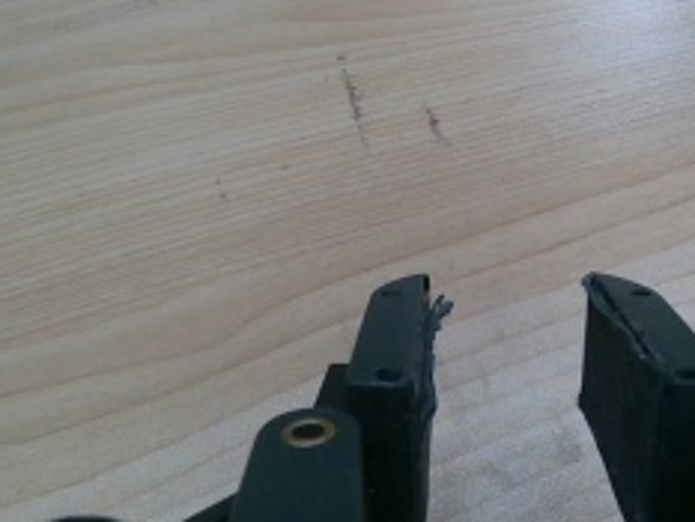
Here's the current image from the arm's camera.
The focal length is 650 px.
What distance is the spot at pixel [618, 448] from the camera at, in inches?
3.2 in.

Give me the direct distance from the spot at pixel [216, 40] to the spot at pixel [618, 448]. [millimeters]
It's about 185 mm.

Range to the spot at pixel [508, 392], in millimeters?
The spot at pixel [508, 392] sits about 140 mm away.

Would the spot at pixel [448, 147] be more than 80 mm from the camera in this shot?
yes

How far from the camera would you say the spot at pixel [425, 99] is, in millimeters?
It's about 192 mm away.

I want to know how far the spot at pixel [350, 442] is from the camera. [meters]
0.069 m, roughly.

